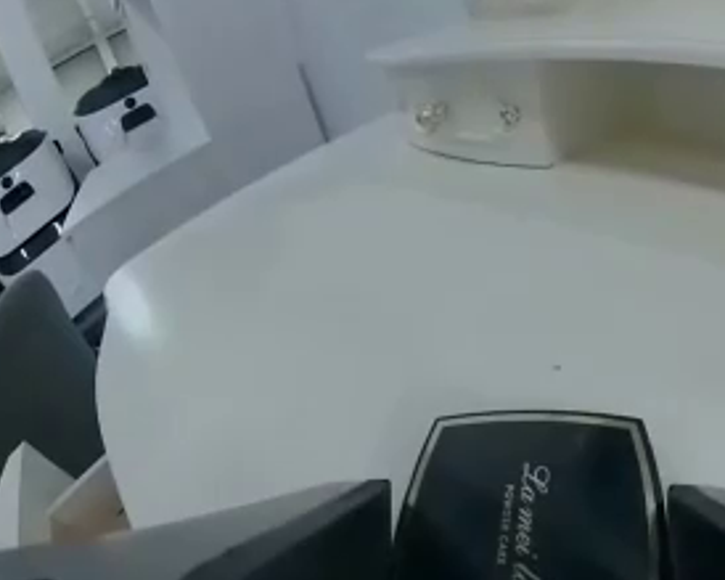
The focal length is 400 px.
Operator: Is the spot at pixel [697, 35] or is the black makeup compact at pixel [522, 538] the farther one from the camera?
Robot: The spot at pixel [697, 35]
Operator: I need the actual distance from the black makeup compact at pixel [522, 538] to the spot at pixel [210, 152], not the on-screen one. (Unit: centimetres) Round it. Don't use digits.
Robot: Ninety-five centimetres
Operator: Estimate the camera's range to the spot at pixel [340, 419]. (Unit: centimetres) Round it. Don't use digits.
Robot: Sixteen centimetres
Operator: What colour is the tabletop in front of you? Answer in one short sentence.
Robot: The tabletop is white.
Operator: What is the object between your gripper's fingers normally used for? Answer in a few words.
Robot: Holding face powder for makeup
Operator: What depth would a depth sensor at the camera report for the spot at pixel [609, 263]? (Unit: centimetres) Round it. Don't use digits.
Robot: Sixteen centimetres
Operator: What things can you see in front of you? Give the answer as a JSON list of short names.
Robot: ["powder compact", "table", "small drawer with two knobs", "open shelf", "dark grey chair", "white and black machines in the background", "gripper fingers"]
